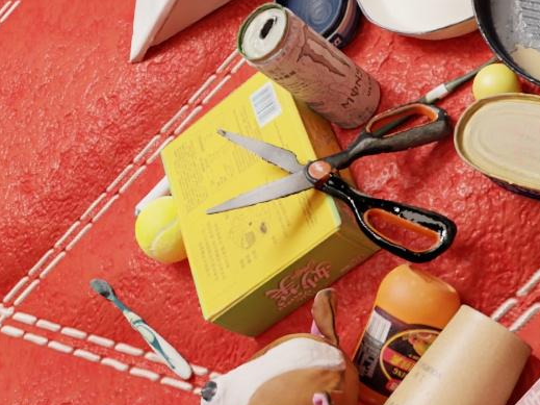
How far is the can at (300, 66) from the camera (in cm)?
85.6
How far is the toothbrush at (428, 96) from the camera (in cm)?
85.2
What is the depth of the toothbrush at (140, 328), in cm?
95.6
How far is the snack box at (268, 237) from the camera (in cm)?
88.6
